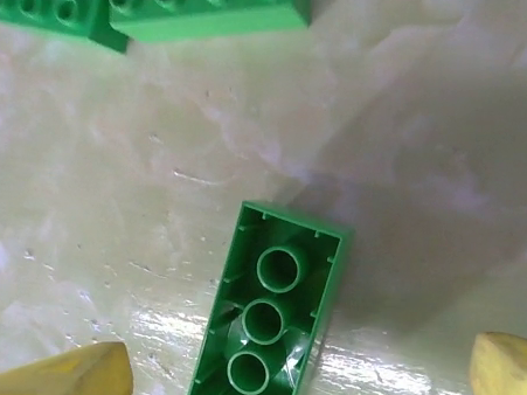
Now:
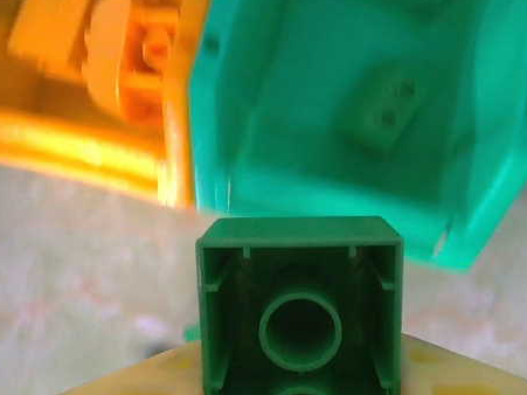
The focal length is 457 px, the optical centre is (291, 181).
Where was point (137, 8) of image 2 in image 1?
out of view
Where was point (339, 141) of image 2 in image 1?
out of view
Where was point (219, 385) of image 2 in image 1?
on the gripper
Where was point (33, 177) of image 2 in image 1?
out of view
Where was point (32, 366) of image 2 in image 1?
out of view
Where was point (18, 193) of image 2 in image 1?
out of view
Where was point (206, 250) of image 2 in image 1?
on the gripper
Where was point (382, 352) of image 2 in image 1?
on the gripper
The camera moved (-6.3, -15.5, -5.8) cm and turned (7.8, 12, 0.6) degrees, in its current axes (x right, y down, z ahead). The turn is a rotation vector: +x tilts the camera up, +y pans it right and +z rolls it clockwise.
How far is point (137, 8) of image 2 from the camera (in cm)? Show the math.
Same point in image 1: out of view, so can't triangulate
Estimated depth: about 20.8 cm
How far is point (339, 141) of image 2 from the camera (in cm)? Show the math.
Same point in image 1: out of view, so can't triangulate
Estimated depth: about 22.9 cm
